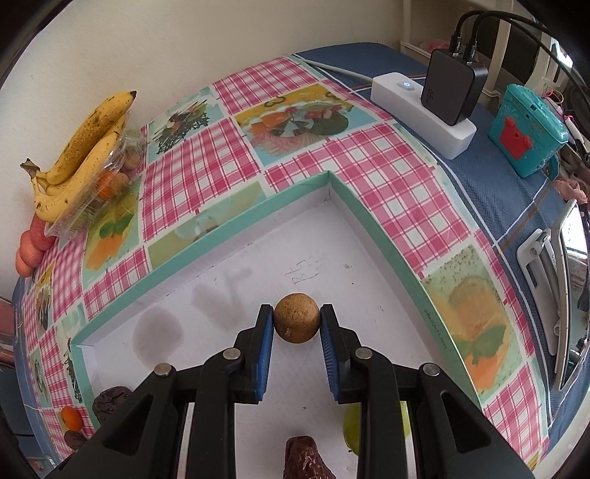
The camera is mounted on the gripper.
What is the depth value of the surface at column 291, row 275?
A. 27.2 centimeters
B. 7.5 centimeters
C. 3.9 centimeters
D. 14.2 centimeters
D

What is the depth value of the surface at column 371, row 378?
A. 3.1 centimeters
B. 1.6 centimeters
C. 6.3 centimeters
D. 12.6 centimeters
C

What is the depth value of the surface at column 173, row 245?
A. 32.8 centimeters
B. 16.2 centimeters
B

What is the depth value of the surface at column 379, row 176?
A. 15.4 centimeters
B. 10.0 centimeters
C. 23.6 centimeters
A

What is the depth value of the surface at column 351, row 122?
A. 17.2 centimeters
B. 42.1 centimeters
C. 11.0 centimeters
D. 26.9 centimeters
A

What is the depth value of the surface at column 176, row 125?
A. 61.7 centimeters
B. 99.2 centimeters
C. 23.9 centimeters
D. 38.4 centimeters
C

